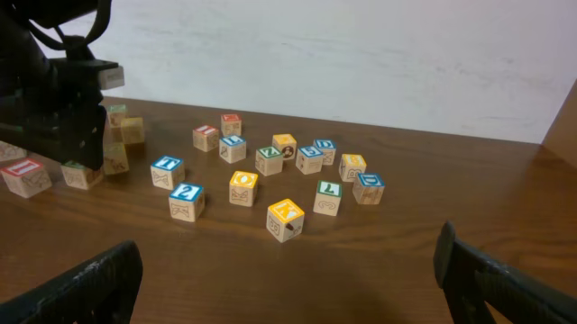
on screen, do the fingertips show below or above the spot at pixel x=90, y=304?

above

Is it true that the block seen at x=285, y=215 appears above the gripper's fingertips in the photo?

yes

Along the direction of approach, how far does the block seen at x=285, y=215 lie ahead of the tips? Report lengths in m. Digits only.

0.186

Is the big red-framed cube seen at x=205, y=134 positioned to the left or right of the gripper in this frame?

left

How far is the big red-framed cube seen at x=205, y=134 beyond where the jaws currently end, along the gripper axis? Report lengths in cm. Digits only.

35.1

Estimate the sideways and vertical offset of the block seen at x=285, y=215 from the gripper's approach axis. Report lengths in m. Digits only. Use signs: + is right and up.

-0.002, -0.110

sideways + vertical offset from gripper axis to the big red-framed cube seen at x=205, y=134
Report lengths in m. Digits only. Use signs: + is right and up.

-0.126, -0.078

